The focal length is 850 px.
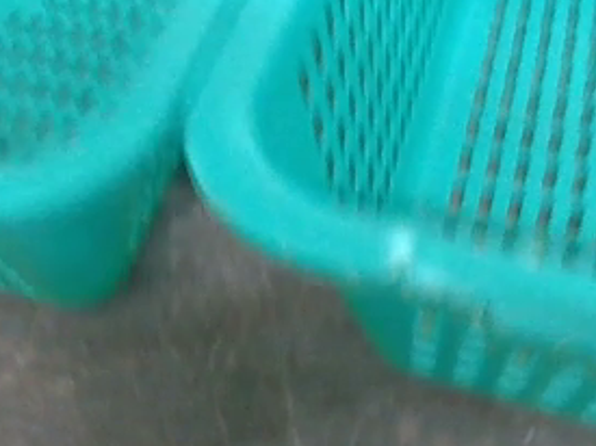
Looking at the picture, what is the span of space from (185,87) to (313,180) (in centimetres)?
4.4

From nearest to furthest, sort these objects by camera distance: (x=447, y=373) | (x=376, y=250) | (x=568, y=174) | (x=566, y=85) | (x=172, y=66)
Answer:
(x=376, y=250) → (x=172, y=66) → (x=447, y=373) → (x=568, y=174) → (x=566, y=85)

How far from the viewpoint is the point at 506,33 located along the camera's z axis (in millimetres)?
316

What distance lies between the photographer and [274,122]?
16.9cm

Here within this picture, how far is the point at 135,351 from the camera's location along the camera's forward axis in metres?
0.246

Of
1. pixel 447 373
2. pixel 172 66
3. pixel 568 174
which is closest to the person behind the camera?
pixel 172 66

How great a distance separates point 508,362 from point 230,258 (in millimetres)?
95

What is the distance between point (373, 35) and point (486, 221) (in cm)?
7.1

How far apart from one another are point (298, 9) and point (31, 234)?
0.077 metres

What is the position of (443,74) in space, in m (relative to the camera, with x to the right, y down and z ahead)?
(0.051, -0.053, 0.300)

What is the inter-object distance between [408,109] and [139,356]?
112 millimetres

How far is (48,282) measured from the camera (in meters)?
0.232

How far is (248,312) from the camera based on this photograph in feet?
0.830

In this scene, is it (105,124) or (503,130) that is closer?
(105,124)

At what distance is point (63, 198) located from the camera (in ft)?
0.489

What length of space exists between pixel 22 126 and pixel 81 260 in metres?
0.097

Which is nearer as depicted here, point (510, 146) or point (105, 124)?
point (105, 124)

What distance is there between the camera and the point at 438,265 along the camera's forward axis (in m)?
0.138

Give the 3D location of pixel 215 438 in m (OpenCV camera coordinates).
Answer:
(-0.022, 0.056, 0.232)

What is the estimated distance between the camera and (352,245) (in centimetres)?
14.1

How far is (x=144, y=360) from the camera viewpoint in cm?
24.4

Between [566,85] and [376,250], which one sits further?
[566,85]

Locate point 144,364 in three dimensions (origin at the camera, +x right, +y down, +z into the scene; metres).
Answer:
(-0.043, 0.039, 0.244)
